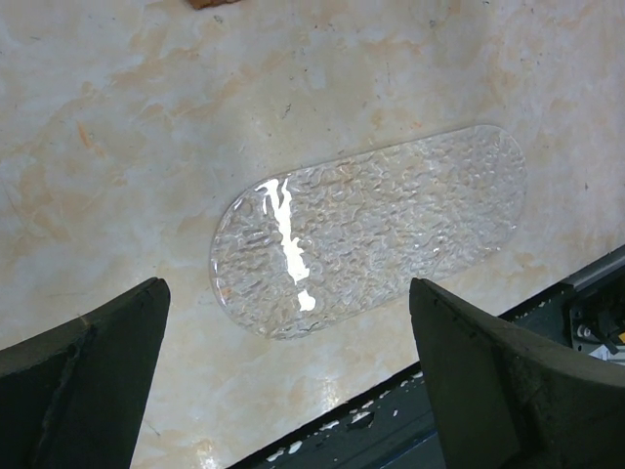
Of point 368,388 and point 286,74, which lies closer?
point 286,74

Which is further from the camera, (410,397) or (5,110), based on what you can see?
(410,397)

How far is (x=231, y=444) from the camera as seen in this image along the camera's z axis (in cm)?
29.9

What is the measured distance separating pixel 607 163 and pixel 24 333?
1.750 feet

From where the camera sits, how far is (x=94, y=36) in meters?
0.22

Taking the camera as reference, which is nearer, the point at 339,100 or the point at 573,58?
the point at 339,100

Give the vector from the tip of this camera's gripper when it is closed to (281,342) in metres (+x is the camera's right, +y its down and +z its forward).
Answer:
(-0.013, 0.059, 0.155)

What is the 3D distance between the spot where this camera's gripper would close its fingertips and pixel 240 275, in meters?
0.14

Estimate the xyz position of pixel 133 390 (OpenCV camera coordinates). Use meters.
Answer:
(-0.050, 0.043, 0.113)

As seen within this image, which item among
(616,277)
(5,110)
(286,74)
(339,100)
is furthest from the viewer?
(616,277)

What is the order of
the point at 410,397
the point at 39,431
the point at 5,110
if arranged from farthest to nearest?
the point at 410,397 > the point at 5,110 > the point at 39,431

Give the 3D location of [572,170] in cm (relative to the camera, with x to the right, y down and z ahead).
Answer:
(25.5, -6.3, 42.7)

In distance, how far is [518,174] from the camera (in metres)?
0.39

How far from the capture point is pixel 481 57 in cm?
35.0

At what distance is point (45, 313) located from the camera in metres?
0.23

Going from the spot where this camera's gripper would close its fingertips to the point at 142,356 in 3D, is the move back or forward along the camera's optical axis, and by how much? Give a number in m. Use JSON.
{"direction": "back", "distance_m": 0.029}

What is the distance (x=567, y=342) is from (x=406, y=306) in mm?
230

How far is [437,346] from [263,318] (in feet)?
0.61

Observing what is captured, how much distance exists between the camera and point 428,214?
0.35 m

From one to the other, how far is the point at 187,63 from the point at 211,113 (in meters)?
0.03

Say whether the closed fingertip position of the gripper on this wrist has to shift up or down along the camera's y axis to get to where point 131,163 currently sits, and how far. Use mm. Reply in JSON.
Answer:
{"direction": "up", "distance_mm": 61}

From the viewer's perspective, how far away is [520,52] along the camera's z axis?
36.9 centimetres

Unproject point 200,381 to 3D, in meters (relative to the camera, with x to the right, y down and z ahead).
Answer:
(-0.076, 0.099, 0.280)

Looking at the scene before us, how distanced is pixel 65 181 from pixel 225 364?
155 millimetres

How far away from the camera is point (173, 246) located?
25.8 centimetres

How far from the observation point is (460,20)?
33.4cm

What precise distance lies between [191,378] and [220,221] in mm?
107
